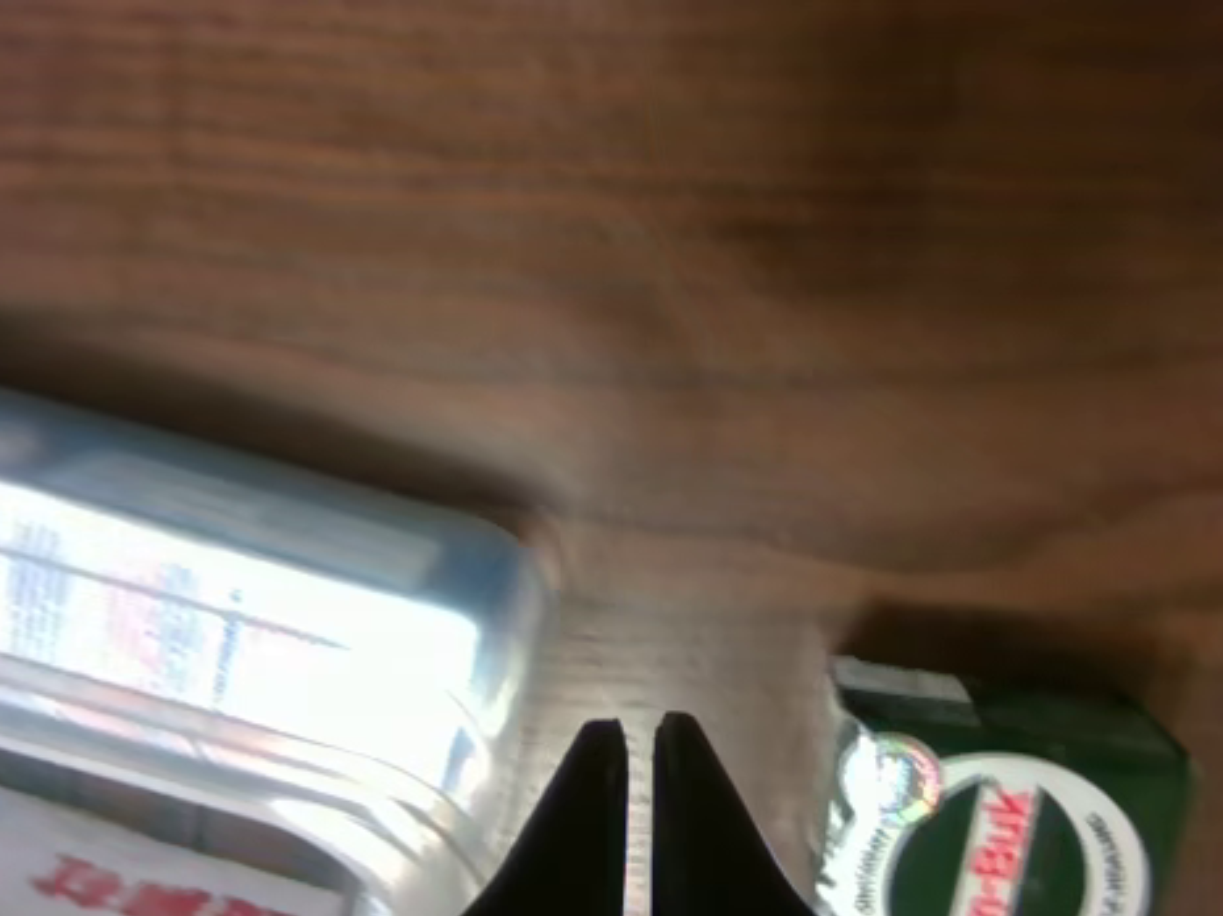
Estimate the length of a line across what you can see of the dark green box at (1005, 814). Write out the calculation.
Physical size ~ 6.1 cm
Endpoints: (832, 801), (1178, 827)
Size in pixels = sqrt((1178 - 832)**2 + (827 - 801)**2) = 347 px
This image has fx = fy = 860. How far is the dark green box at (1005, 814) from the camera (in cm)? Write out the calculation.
Depth = focal length * physical size / size in pixels = 860 * 6.1 / 347 = 15.1 cm
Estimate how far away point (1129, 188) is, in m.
0.148
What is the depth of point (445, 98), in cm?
15.5
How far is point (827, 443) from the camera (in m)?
0.165
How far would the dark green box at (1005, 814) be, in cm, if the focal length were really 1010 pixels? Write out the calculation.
Depth = focal length * physical size / size in pixels = 1010 * 6.1 / 347 = 17.8 cm
